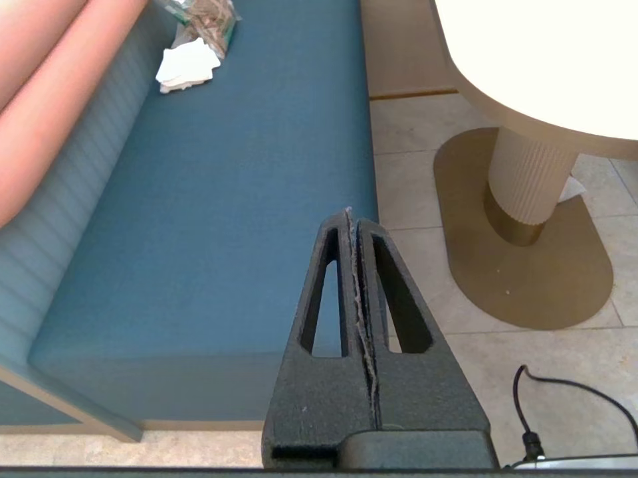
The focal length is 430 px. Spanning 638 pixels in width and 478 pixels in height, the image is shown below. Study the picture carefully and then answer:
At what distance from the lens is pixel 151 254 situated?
0.721 metres

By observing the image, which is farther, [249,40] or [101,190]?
[249,40]

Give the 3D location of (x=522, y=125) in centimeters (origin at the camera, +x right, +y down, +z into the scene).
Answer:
(17.6, -9.9, 37.9)

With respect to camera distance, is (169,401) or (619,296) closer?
(169,401)

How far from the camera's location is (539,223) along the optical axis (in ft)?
3.579

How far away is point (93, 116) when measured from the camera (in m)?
0.843

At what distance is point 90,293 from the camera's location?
0.691 m

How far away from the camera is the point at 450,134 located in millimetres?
1390

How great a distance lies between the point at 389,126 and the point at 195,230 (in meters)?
0.912

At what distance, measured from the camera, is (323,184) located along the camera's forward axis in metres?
0.764

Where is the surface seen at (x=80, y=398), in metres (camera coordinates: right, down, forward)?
(-0.442, 0.295, 0.782)

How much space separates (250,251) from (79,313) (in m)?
0.286

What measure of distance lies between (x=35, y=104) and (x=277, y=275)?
1.503 ft

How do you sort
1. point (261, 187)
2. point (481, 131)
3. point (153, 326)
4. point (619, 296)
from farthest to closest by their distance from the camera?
point (481, 131) > point (619, 296) > point (261, 187) > point (153, 326)

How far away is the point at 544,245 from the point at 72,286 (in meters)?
1.051

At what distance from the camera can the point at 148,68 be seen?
1.039 m

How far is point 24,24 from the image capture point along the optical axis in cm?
66.0

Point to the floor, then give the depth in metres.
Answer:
(573, 396), 0.884 metres
